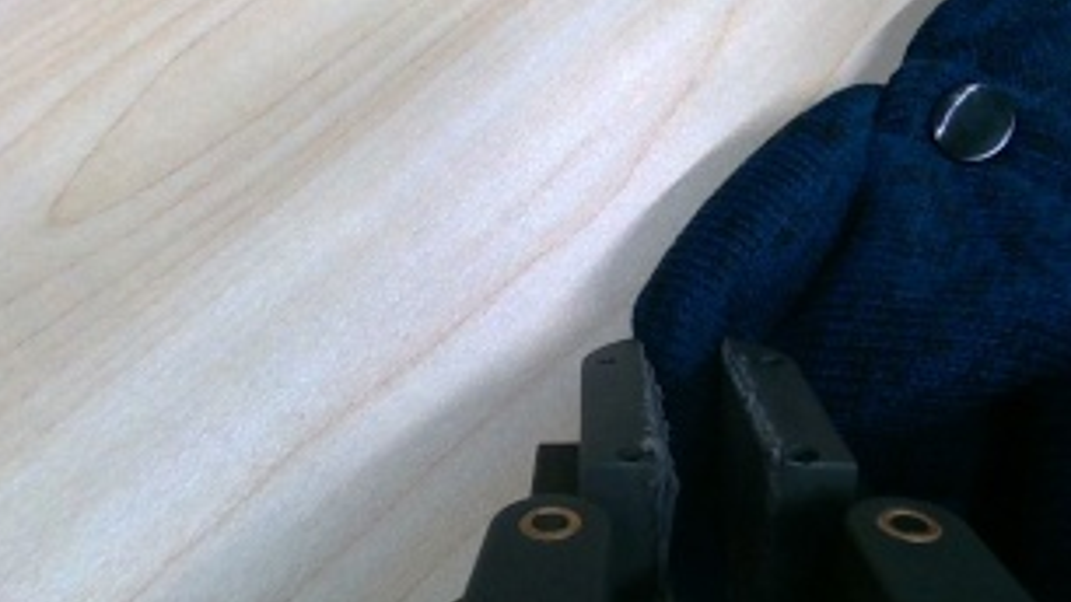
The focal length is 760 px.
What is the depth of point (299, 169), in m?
0.120
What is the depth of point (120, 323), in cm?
11.1
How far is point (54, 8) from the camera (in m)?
0.122
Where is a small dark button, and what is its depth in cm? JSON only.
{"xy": [974, 120], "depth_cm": 11.0}
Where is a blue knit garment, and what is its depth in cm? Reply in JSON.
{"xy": [1062, 313], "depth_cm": 9.6}
